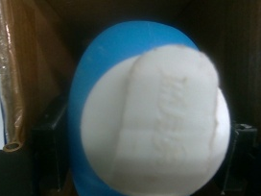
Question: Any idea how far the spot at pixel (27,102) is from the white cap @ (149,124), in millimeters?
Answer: 41 mm

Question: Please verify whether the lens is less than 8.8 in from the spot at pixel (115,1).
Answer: Yep

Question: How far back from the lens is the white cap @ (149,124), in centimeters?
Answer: 6.2 cm

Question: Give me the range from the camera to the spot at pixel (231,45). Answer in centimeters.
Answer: 9.9 cm

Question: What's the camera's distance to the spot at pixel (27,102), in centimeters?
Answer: 6.7 cm

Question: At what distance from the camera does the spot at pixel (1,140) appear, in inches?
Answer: 9.3 in

